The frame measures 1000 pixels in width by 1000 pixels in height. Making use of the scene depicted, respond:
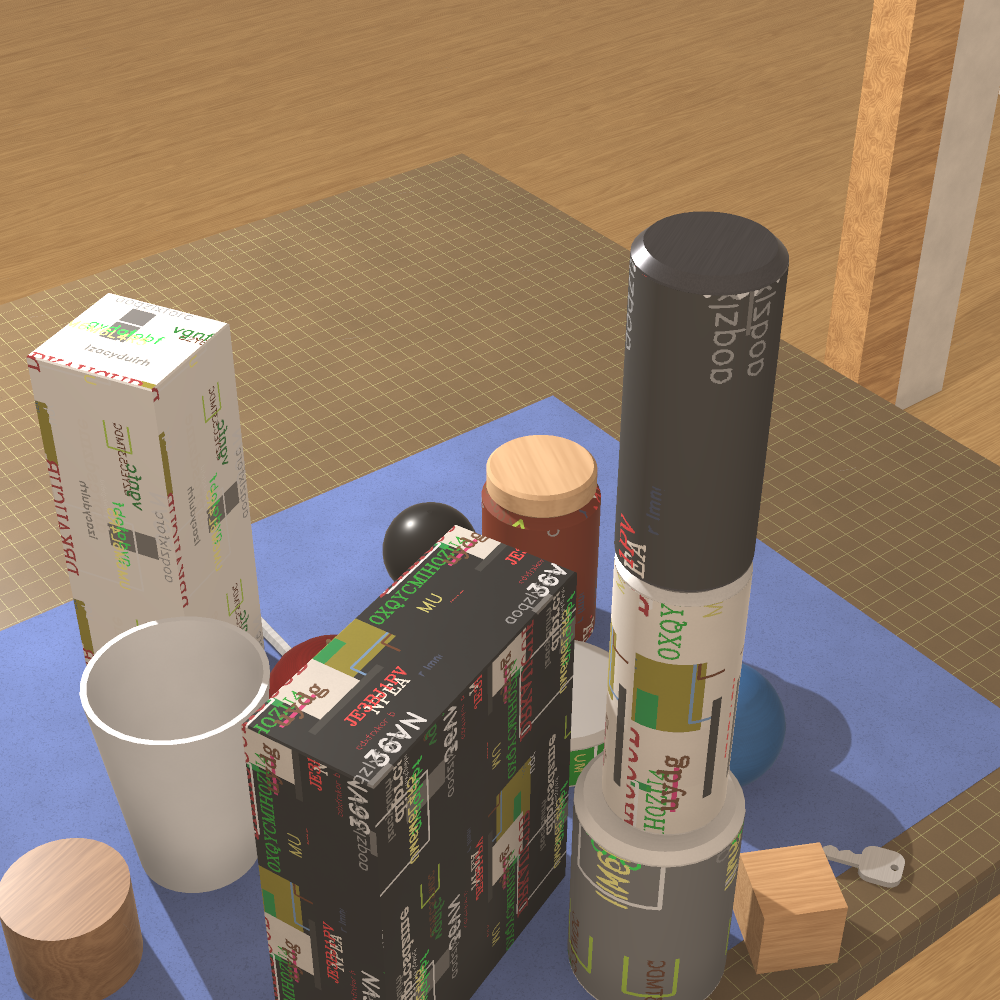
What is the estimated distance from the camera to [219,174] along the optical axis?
3.472 m

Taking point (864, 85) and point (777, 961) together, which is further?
point (864, 85)

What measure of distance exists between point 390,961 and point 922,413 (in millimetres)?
2245

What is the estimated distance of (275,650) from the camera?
96.5 centimetres

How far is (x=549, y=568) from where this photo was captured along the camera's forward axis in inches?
28.24

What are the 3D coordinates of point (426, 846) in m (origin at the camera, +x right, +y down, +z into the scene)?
(-0.029, 0.138, 0.674)

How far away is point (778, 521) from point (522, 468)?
0.227 meters

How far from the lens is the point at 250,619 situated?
0.938m

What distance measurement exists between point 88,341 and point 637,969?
39.2cm

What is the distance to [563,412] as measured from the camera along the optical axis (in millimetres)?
1160

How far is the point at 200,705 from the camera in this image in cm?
83.7

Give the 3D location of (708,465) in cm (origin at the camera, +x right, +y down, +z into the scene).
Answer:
(7.2, -1.2, 58.7)

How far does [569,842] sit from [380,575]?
0.237 metres

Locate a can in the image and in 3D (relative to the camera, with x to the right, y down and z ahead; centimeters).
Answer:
(671, 701), at (6.7, 7.8, 65.8)

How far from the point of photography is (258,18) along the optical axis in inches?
163.80

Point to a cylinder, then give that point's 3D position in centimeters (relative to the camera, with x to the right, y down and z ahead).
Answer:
(71,920), at (-19.0, 18.7, 75.1)

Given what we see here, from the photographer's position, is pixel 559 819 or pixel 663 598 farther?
pixel 559 819

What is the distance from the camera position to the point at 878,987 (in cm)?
186.7

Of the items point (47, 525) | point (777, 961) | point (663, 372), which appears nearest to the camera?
point (663, 372)
